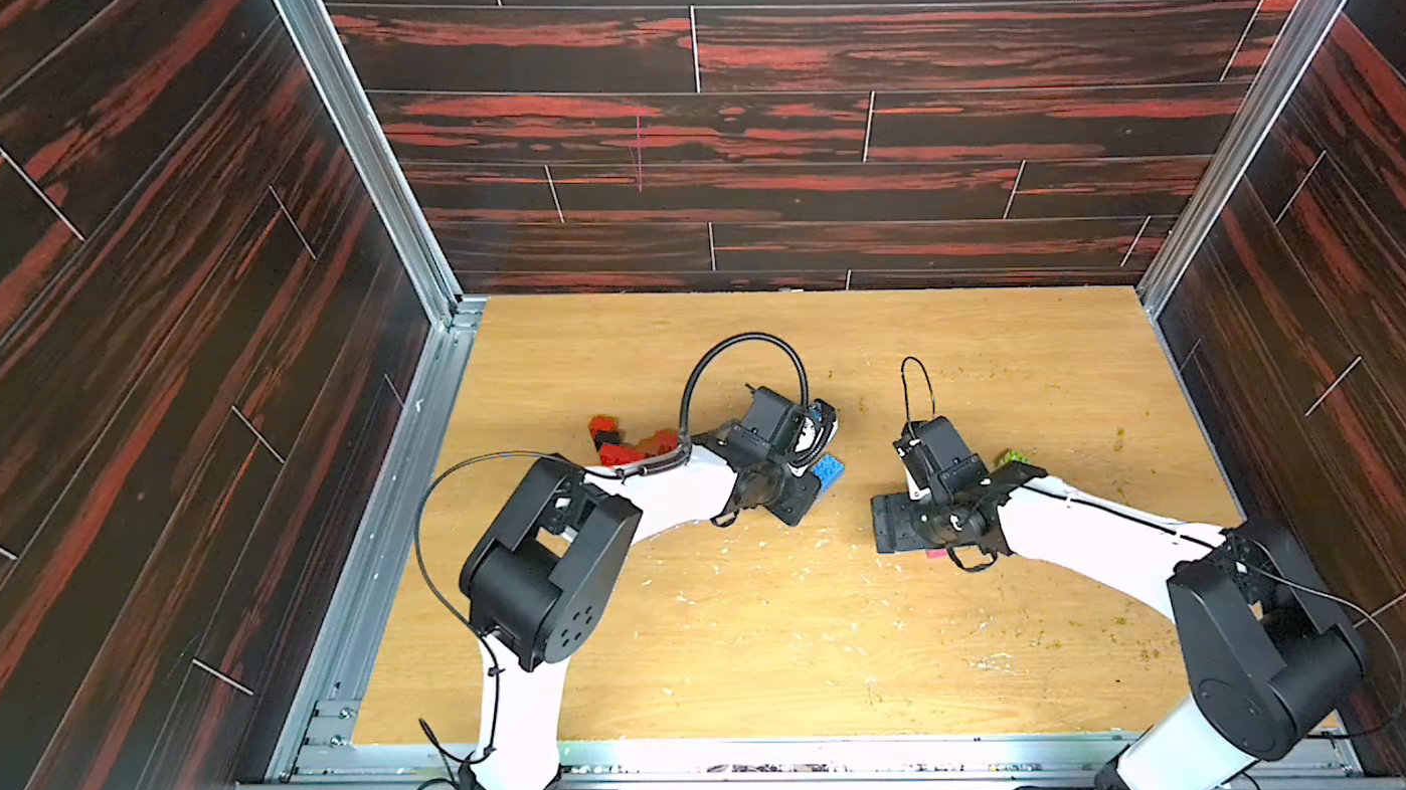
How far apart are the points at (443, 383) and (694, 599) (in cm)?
55.3
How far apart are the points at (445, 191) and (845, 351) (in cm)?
64.9
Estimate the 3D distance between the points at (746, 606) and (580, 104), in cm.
68.0
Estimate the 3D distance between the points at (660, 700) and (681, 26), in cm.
79.0
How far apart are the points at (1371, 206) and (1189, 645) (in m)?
0.620
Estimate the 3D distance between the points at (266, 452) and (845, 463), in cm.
69.9
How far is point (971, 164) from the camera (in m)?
1.041
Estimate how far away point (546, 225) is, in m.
1.129
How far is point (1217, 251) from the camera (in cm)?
109.2
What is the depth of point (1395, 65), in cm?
77.9
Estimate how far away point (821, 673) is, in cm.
85.7
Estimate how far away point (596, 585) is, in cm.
52.5
